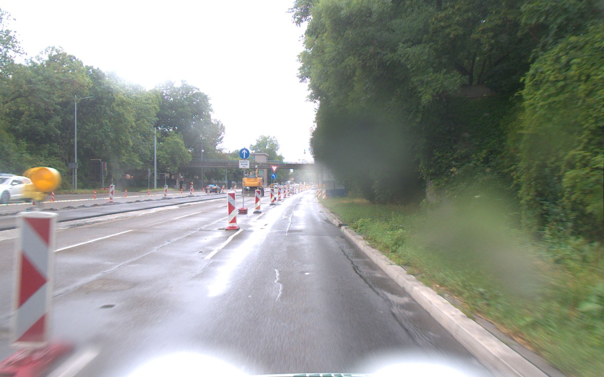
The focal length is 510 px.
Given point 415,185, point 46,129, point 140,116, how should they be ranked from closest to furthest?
1. point 415,185
2. point 46,129
3. point 140,116

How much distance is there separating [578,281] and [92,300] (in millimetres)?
4812

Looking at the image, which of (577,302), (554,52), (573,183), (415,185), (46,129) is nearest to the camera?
(577,302)

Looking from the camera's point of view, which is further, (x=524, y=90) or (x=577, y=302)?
(x=524, y=90)

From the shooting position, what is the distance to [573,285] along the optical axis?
17.7 ft

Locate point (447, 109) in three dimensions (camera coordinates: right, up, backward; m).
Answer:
(4.41, 2.28, -15.92)

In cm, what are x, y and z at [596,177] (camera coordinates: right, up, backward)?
(444, 12, -779)

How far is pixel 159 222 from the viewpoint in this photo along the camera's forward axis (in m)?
19.5

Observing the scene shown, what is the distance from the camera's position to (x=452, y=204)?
16498 mm

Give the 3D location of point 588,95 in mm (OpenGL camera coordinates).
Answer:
(5368, 1647, -9676)

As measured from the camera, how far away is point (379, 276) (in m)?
8.60

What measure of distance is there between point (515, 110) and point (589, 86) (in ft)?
17.9

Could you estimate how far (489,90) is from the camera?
54.6 feet

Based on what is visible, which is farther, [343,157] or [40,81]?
[40,81]

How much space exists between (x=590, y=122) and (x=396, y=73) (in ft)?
26.5

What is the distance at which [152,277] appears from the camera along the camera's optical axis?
837 cm

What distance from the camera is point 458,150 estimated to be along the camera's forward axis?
616 inches

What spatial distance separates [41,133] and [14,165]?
10.1m

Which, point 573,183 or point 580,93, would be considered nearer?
point 573,183

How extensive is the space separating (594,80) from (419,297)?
19.0 feet

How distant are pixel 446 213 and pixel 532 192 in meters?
5.60

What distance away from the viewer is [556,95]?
34.1ft

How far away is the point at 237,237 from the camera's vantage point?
14.8m
